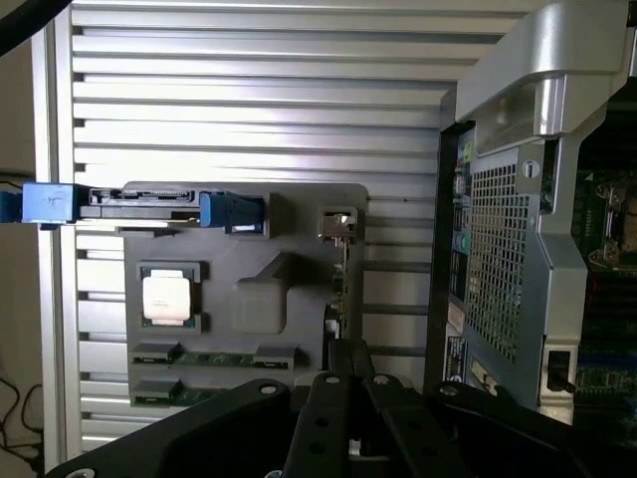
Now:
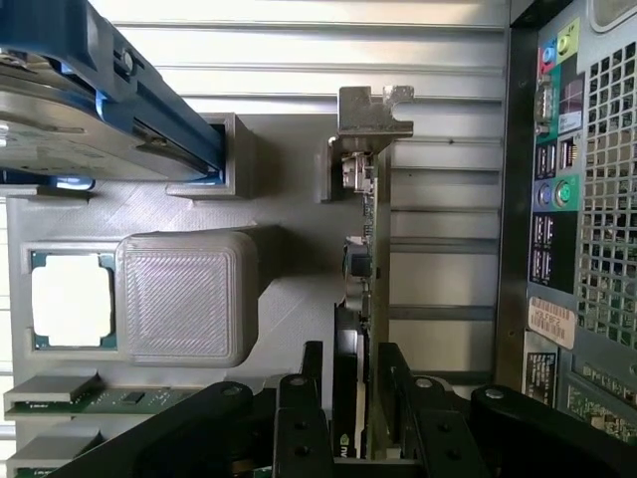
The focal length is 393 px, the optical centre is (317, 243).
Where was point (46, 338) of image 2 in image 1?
[150, 320]
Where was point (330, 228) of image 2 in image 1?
[326, 255]
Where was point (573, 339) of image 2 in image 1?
[462, 328]
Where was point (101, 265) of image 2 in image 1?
[184, 276]
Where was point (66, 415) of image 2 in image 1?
[165, 365]
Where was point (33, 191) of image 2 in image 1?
[147, 235]
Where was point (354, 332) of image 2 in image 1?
[335, 320]
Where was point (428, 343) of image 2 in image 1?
[388, 328]
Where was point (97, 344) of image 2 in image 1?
[181, 324]
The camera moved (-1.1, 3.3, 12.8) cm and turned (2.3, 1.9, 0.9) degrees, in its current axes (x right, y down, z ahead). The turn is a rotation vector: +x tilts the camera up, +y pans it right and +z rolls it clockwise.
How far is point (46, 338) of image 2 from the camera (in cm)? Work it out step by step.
In image 1: (150, 320)
Lens distortion: small
Corrected for the turn = (150, 320) rotated by (-2.3, -1.9, -0.9) degrees = (134, 341)
Disparity in x = 134 - 46 = 88 px
Pixels from centre = 134 - 317 = -183 px
Depth = (focal length * move right - pixels from centre * move ahead) / disparity = (393 * (-1.1) - (-183) * 12.8) / 88 = (-432.3 - (-2342.4)) / 88 = 1910.1 / 88 = 21.7 cm
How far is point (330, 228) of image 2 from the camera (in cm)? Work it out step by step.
In image 1: (326, 255)
Lens distortion: small
Corrected for the turn = (326, 255) rotated by (-2.3, -1.9, -0.9) degrees = (313, 271)
Disparity in y = 271 - 228 = 43 px
Pixels from centre = 271 - 243 = 28 px
Depth = (focal length * move down - pixels from centre * move ahead) / disparity = (393 * 3.3 - 28 * 12.8) / 43 = (1296.9 - 358.4) / 43 = 938.5 / 43 = 21.8 cm
